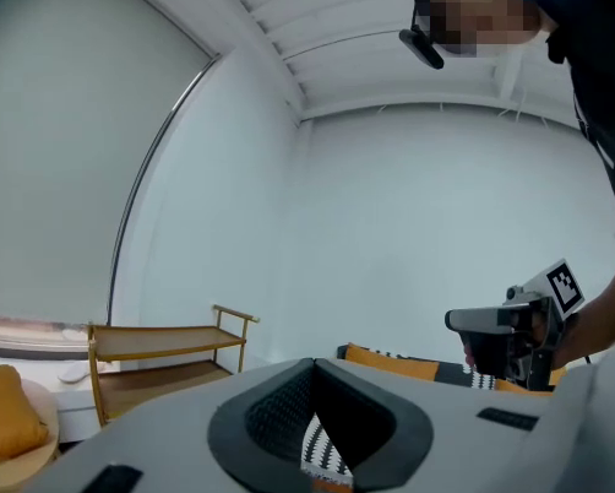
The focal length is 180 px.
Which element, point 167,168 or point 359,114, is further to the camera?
point 359,114

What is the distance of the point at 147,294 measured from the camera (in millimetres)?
694

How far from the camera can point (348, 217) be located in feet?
4.402

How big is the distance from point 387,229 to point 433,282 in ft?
1.504

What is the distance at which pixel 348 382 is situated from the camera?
0.069m

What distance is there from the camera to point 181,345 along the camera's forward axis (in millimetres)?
579

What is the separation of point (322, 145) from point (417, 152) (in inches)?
32.15

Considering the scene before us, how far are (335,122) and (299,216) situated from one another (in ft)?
3.395

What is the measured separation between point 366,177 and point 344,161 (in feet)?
0.838

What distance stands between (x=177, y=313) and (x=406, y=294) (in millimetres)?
1328

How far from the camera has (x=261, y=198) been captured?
136.7cm

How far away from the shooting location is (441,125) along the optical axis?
1217 millimetres

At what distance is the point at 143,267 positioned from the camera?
68.5 centimetres

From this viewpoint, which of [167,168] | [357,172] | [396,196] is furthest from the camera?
[357,172]

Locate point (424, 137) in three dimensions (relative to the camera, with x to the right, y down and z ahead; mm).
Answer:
(923, -904, 1253)

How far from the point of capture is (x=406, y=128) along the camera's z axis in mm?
1339

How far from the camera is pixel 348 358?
35.38 inches

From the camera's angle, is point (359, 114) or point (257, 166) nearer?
point (257, 166)

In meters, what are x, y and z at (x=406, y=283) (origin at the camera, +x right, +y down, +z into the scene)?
(0.628, 0.229, 1.068)

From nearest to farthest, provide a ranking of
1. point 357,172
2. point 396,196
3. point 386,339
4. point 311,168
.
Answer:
point 386,339 < point 396,196 < point 357,172 < point 311,168

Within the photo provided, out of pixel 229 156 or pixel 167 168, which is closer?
pixel 167 168

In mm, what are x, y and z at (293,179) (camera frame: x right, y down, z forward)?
(-126, -594, 1619)

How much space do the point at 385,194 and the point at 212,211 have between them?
1.150 metres
